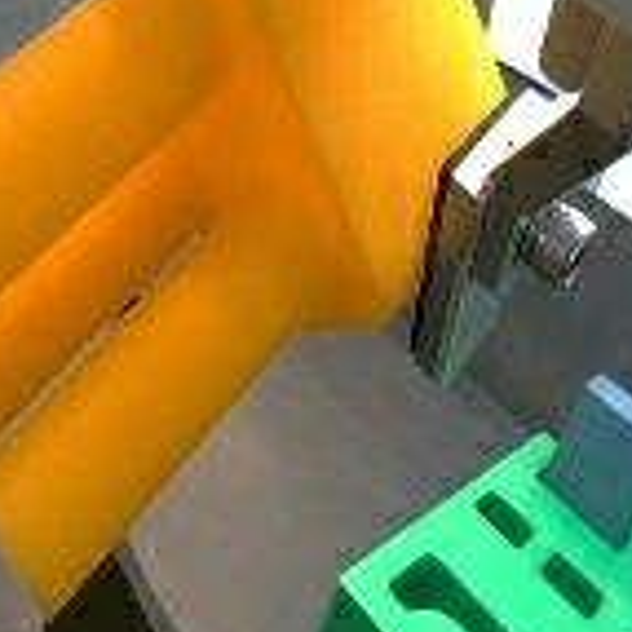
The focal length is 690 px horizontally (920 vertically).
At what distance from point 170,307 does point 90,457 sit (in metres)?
0.022

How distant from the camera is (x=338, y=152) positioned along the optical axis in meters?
0.117

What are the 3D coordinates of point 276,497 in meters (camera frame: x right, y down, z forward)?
(-0.022, 0.075, 0.379)

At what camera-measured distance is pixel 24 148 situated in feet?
0.314

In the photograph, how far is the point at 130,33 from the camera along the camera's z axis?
0.343 feet

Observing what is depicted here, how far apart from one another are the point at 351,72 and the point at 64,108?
47mm

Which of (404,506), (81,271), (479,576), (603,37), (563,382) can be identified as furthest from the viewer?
(563,382)

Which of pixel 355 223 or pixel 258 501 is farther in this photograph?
pixel 258 501

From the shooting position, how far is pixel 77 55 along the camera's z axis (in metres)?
0.101

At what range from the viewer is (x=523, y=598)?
1.021 feet

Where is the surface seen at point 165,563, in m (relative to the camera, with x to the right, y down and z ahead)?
(-0.069, 0.085, 0.311)

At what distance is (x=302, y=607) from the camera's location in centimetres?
32.7

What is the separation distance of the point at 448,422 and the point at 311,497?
170 mm

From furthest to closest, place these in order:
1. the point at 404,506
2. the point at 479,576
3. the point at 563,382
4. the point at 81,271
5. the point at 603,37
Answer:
1. the point at 563,382
2. the point at 404,506
3. the point at 479,576
4. the point at 81,271
5. the point at 603,37

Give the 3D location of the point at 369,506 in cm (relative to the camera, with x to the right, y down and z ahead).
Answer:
(3.1, 8.5, 40.9)

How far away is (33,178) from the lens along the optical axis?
96 mm

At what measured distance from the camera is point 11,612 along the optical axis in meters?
0.260

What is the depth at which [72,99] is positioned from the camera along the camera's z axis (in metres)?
0.099

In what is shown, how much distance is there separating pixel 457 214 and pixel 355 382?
39.9 cm

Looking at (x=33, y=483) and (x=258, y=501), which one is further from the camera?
(x=258, y=501)

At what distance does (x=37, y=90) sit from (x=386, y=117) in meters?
0.058

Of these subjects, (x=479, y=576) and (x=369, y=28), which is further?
(x=479, y=576)

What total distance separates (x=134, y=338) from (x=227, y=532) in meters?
0.248
